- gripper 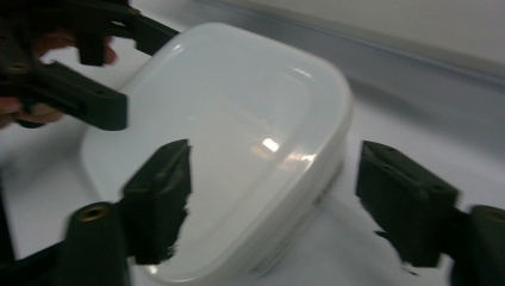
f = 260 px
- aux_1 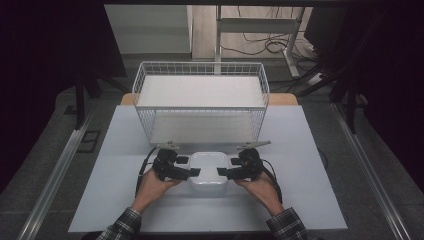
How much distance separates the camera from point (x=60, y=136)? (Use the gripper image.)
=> Looks like 267 mm.
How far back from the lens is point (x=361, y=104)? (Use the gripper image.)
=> Point (x=361, y=104) sits about 169 mm away.
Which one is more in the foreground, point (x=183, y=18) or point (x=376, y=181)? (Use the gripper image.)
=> Point (x=376, y=181), I think.
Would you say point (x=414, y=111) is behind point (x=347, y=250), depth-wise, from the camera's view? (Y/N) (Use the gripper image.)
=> Y
